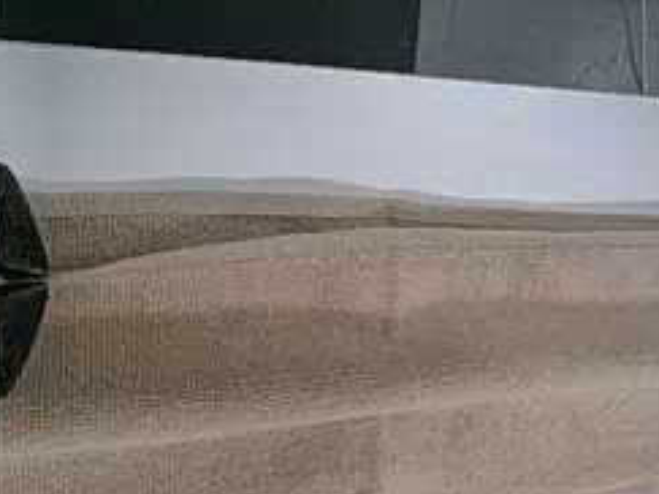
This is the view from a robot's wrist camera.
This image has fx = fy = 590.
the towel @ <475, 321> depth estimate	272 mm
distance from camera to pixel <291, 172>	241 mm
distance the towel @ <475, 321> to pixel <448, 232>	42 mm
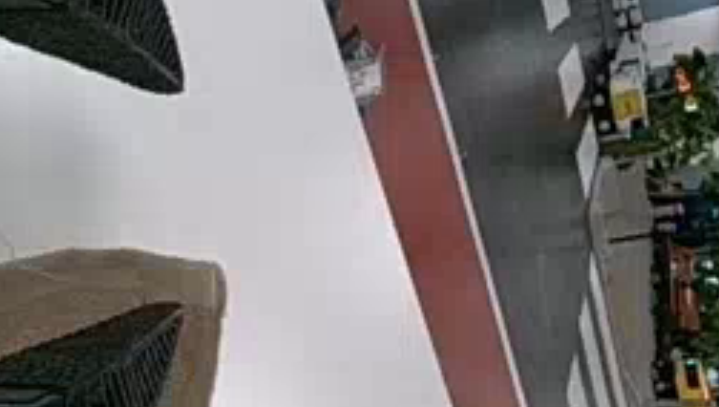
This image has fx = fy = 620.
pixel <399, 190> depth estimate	2570 mm
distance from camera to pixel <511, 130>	4291 mm
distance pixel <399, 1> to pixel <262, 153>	2683 mm
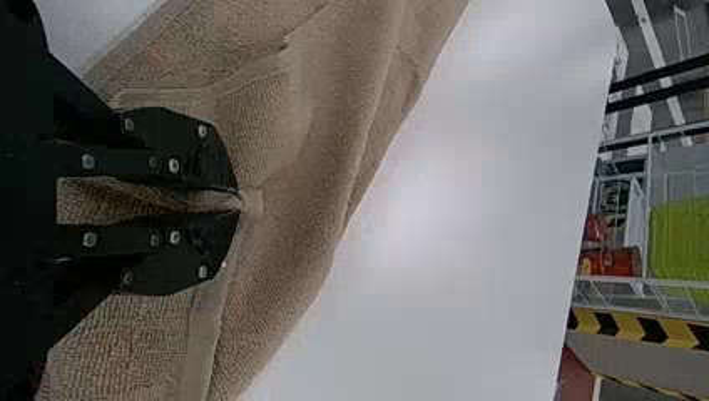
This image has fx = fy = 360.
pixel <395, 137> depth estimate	327 mm
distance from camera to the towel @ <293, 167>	240 mm
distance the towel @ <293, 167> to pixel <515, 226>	308 mm
